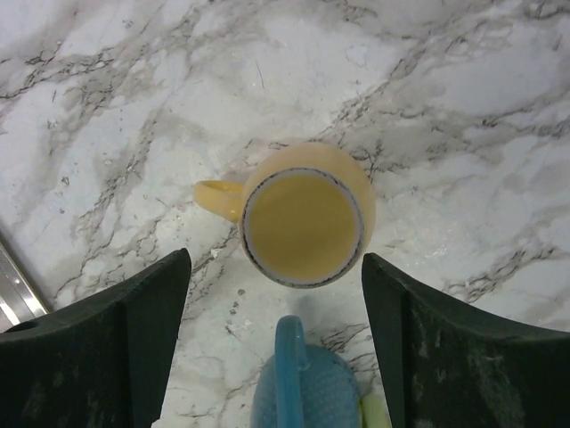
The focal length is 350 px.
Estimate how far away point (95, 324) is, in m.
0.081
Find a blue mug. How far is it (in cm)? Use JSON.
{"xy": [307, 388], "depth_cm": 23.0}
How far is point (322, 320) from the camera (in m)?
0.273
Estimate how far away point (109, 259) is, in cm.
28.5
